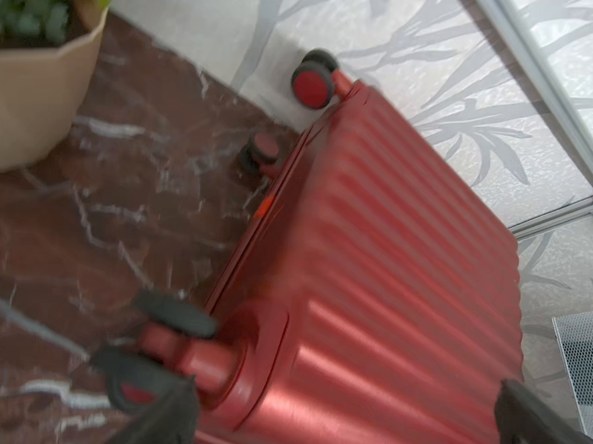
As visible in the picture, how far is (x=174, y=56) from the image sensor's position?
0.542 meters

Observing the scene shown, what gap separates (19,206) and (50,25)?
0.174 m

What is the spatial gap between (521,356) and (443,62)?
44.9 centimetres

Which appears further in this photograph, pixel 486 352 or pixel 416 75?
pixel 416 75

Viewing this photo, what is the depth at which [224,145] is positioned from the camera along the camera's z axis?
52.8 centimetres

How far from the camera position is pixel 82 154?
16.28 inches

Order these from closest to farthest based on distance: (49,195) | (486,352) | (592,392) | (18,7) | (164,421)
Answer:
(164,421), (18,7), (486,352), (49,195), (592,392)

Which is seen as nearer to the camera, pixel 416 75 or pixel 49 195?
pixel 49 195

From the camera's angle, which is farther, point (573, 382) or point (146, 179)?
point (573, 382)

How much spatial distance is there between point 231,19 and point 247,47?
0.044 m

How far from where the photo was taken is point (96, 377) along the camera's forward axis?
13.40 inches

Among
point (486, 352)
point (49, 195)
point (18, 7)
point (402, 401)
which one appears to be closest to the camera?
point (402, 401)

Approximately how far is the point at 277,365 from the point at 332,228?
0.112 metres

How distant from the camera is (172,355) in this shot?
0.190 m

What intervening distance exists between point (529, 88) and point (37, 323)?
2.489 feet

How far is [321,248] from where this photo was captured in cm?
24.6

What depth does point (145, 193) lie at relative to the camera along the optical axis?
434 millimetres

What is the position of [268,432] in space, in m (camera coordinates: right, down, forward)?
(-0.016, 0.123, 0.190)

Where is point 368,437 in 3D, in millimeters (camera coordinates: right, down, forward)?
(53, 147, 209)

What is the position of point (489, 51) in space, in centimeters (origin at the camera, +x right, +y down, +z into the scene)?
(32.1, -26.6, 45.5)

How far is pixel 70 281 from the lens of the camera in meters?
0.361

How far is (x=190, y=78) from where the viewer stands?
54.1 centimetres

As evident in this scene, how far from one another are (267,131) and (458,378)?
491 millimetres
